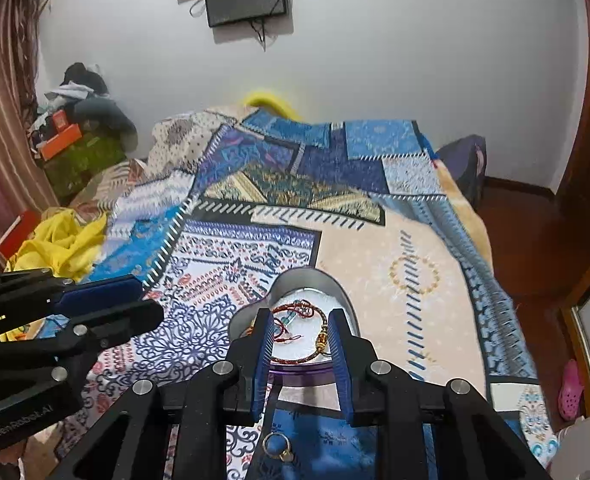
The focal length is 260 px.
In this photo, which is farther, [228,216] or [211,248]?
[228,216]

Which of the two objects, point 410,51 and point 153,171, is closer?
point 153,171

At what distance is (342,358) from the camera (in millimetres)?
86

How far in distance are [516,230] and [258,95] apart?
161.9 centimetres

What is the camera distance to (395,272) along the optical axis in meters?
0.25

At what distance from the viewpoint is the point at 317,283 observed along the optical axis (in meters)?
0.23

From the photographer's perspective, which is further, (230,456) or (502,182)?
(502,182)

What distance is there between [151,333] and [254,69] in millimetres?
1368

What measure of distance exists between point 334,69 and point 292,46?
243mm

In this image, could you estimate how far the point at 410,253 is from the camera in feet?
0.89

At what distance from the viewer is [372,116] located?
1269 millimetres

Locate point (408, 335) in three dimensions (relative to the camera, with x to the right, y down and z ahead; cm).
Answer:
(9.5, 7.9, 19.6)

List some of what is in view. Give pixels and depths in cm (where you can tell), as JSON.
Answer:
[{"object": "bracelet", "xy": [305, 333]}, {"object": "gold ring", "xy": [276, 444]}, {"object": "bedspread", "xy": [391, 312], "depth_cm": 21.8}, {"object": "tin", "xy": [305, 280], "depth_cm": 23.1}]

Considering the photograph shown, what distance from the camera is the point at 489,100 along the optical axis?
40.68 inches

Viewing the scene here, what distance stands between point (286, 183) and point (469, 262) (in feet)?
0.86

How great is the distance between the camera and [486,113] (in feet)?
3.58

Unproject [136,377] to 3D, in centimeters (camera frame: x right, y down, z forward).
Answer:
(-13.9, 11.7, 17.7)

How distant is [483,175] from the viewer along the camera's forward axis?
1.08 metres
